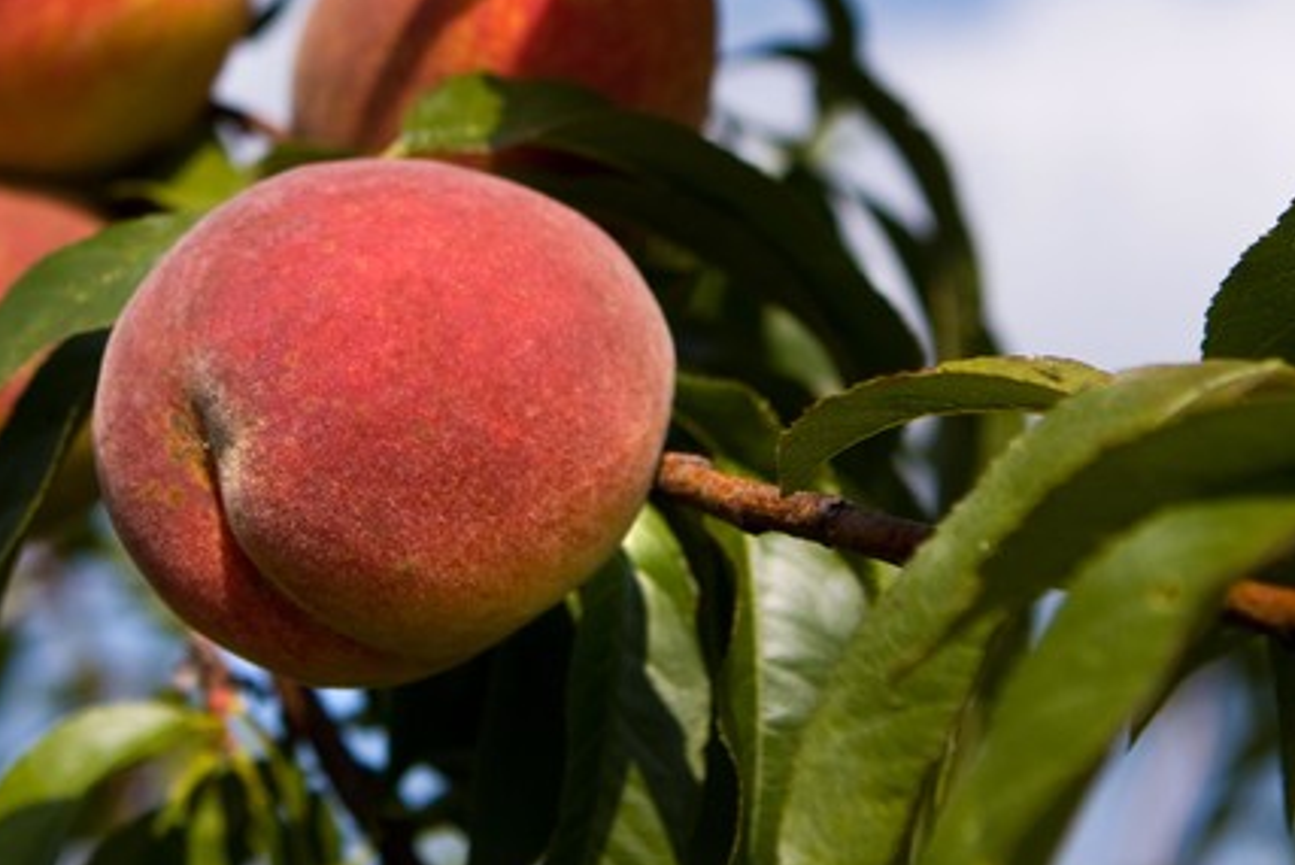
Quick check: width of the peach located at [380, 417]? Answer: 2.8 in
